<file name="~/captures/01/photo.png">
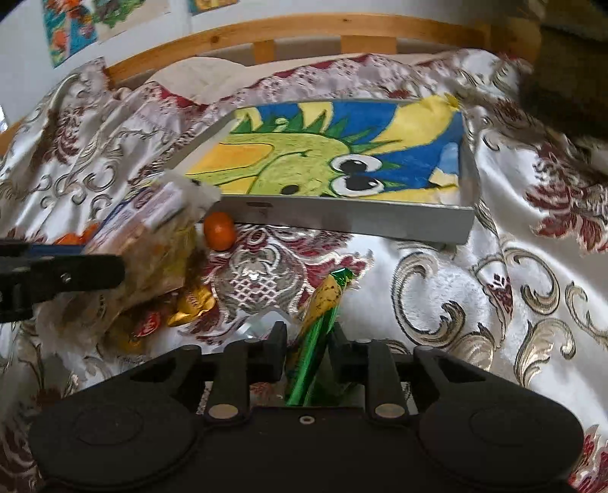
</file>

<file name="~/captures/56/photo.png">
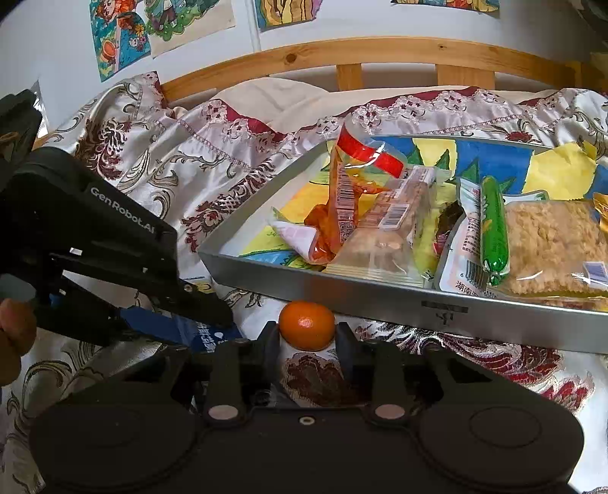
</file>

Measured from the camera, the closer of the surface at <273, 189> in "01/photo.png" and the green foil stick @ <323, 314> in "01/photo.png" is the green foil stick @ <323, 314> in "01/photo.png".
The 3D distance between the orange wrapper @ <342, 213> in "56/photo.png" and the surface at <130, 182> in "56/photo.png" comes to 13.3 in.
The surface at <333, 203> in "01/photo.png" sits 8.1 in from the camera.
